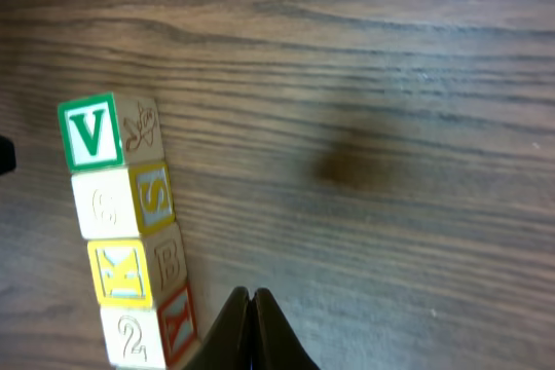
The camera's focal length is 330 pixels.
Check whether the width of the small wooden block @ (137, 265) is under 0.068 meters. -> yes
